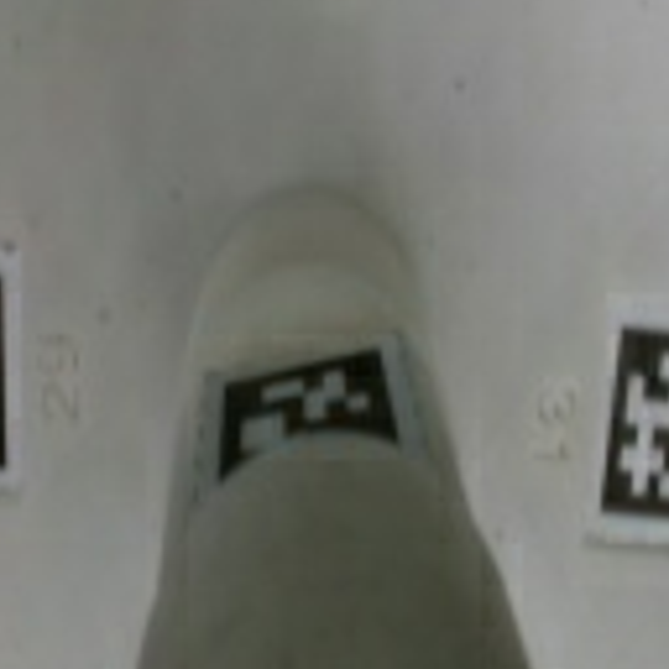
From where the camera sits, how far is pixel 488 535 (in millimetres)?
149

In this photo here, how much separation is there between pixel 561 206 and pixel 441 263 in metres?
0.020

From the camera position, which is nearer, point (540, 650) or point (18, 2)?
point (18, 2)

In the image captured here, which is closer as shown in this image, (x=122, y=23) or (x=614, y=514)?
(x=122, y=23)

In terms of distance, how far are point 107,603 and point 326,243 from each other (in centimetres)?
5.6

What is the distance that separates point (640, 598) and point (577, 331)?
0.105ft

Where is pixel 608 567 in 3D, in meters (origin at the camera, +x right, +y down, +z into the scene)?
(0.049, 0.024, 0.152)

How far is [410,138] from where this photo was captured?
13.5cm

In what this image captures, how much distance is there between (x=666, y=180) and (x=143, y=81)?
85 millimetres

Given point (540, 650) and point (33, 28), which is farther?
point (540, 650)

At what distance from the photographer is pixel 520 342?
0.143 metres

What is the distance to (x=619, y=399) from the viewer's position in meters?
0.146

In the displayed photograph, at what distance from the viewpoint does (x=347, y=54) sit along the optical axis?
13.2cm

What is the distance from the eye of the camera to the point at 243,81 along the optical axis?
13.2cm

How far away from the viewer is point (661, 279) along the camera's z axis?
0.466 feet

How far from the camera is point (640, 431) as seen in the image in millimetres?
147

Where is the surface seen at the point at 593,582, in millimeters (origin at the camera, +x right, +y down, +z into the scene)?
(46, 25, 152)

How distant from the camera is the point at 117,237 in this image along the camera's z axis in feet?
0.445

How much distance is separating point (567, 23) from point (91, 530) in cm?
9.3

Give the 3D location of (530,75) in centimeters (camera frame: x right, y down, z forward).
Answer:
(3.1, -2.3, 13.5)

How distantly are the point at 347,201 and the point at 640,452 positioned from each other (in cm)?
5.7
